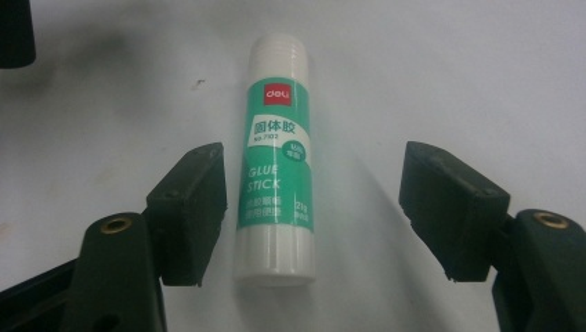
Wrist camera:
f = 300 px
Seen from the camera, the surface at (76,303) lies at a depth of 2 inches.
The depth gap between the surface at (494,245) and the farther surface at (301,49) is 2 inches.
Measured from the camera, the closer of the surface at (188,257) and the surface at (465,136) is the surface at (188,257).
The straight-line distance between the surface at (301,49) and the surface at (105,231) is 4 inches.
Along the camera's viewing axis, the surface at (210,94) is 6 inches out.
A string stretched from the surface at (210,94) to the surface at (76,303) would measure 4 inches.
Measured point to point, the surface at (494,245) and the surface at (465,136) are 3 inches apart.
